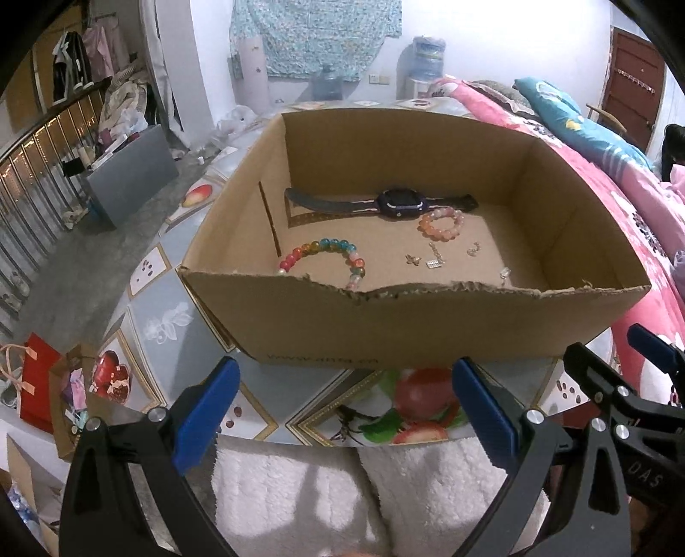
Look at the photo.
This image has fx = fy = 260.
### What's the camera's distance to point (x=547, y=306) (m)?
Around 0.106 m.

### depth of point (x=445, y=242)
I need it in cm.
Around 27.0 cm.

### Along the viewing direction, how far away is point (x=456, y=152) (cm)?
Around 26.1 cm.

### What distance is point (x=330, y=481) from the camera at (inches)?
Around 7.5 in.

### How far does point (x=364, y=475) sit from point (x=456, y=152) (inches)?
Around 14.4 in.

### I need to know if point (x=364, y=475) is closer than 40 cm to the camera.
Yes.

